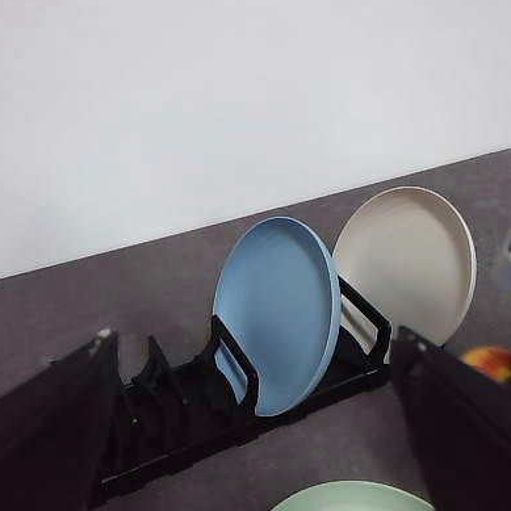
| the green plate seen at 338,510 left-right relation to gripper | right |
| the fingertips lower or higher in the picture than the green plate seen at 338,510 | higher |
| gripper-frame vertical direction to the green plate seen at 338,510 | down |
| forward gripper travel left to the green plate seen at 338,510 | 28.2 cm |
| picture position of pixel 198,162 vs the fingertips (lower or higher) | higher |
